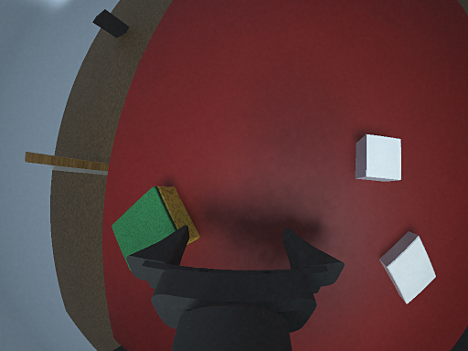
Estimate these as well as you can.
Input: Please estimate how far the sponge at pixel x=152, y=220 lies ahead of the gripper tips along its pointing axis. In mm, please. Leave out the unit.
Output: 35
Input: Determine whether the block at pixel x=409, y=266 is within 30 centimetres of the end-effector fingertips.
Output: yes
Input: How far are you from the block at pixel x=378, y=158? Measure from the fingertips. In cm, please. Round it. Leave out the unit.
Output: 13
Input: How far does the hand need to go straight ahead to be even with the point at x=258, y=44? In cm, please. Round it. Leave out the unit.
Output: 12
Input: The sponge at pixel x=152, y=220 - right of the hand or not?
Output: no
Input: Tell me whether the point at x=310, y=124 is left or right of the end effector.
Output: right
